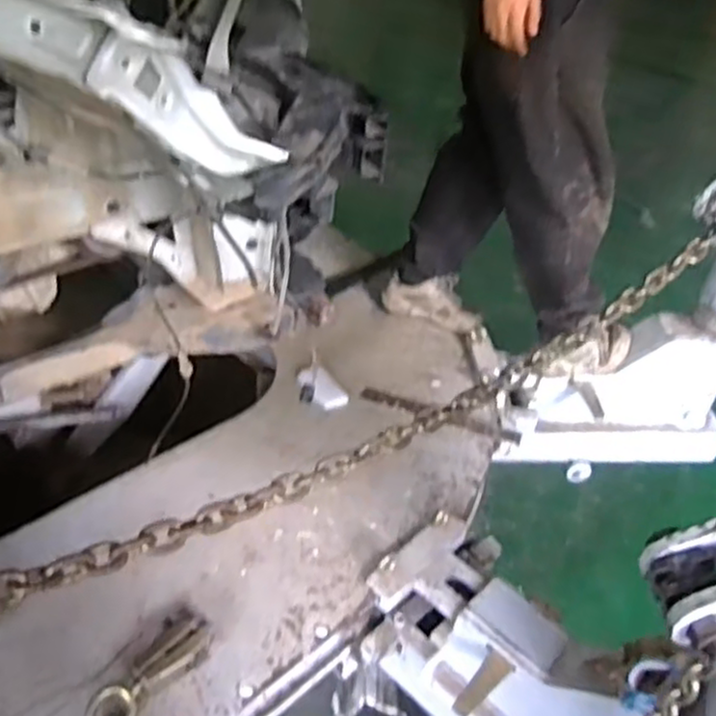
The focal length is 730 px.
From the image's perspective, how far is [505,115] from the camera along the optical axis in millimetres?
1365

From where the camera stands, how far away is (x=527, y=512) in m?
2.08

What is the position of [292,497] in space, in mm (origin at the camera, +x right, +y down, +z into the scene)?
(-85, 188, 967)

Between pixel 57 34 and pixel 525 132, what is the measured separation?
0.94m

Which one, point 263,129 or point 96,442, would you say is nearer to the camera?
point 263,129

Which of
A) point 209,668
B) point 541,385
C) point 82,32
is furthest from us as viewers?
point 541,385

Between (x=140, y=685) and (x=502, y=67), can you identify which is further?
(x=502, y=67)

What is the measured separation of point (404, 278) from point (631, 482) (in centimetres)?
91.5

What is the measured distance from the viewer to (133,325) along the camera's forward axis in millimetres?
1095

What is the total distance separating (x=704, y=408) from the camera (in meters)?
1.75

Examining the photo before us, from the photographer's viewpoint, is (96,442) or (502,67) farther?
(96,442)

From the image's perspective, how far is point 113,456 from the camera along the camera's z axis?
6.144 feet

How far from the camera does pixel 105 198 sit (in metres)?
0.96

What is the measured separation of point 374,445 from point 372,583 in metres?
0.30

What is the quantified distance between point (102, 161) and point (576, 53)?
0.82m

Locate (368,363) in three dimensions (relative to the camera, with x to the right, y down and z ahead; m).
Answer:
(0.029, 0.017, 1.704)

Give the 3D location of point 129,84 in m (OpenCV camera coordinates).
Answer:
(-0.185, -0.222, 0.619)

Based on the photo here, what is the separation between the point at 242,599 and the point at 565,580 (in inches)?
47.00

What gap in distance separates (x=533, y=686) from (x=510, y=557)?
3.095 feet

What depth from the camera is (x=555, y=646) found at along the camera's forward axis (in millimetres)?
1121

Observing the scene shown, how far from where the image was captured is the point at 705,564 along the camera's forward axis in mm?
629

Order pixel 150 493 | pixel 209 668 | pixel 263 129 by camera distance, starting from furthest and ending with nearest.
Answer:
pixel 150 493 > pixel 209 668 > pixel 263 129

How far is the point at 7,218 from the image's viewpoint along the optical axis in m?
0.90
